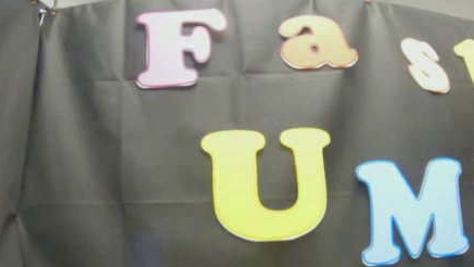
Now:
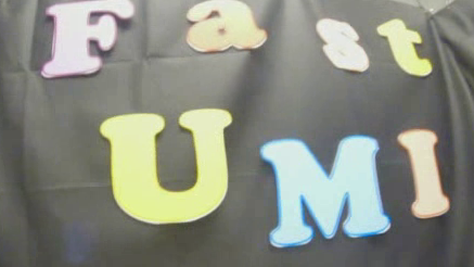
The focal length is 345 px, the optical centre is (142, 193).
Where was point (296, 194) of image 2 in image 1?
[388, 215]
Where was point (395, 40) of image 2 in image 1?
[470, 61]
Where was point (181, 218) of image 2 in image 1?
[281, 237]
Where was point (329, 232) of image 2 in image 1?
[415, 252]
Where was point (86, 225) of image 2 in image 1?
[185, 240]
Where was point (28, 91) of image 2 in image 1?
[123, 101]
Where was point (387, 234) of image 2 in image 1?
[465, 255]
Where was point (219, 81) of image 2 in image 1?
[315, 100]
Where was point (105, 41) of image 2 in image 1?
[201, 54]
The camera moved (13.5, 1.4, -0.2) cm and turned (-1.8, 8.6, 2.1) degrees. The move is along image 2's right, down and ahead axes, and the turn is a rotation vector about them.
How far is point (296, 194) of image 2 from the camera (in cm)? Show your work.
Match in image 1: (388, 215)
Lens distortion: too large to triangulate
Estimated depth ≈ 86.3 cm
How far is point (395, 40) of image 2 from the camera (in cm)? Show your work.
Match in image 1: (470, 61)
Lens distortion: too large to triangulate
Estimated depth ≈ 89.9 cm
